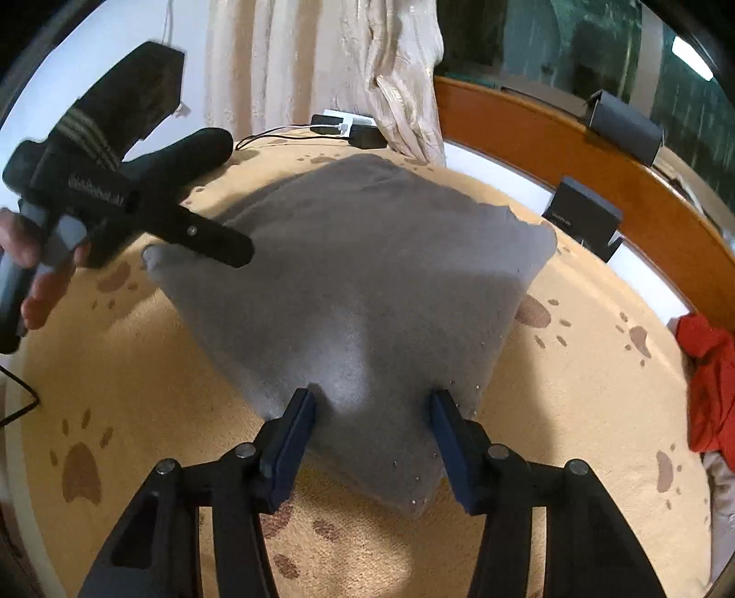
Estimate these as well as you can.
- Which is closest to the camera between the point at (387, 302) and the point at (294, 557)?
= point at (294, 557)
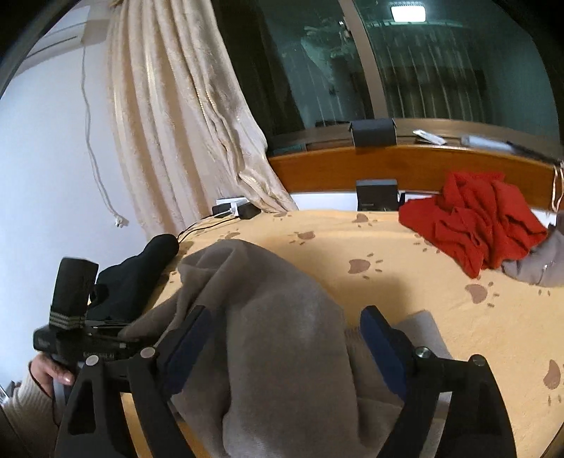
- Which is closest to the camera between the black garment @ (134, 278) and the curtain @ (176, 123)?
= black garment
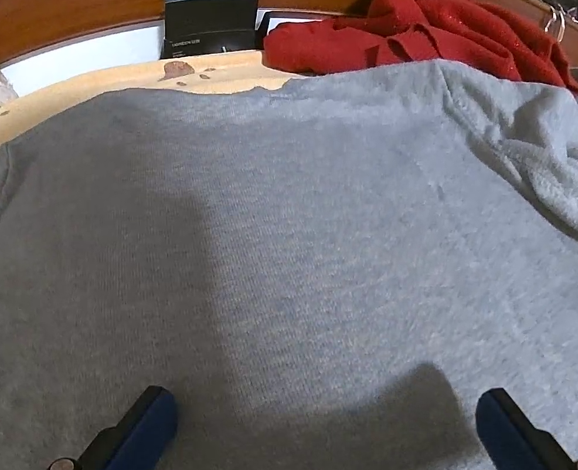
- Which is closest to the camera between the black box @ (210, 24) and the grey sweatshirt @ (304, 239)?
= grey sweatshirt
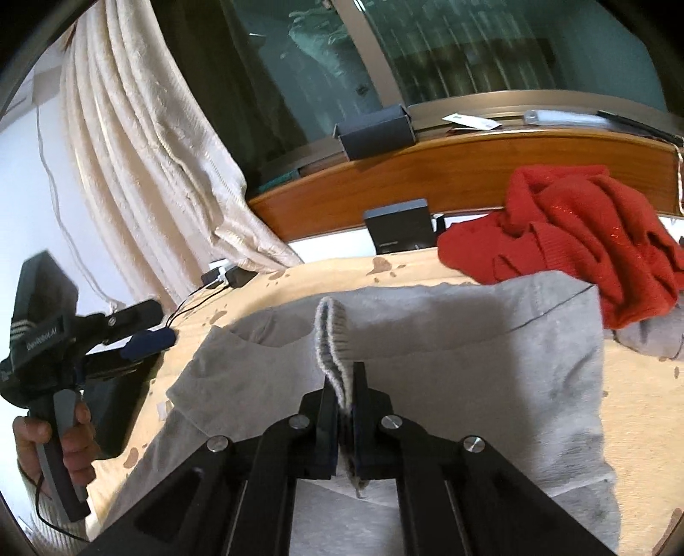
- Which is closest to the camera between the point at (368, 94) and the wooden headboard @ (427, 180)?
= wooden headboard @ (427, 180)
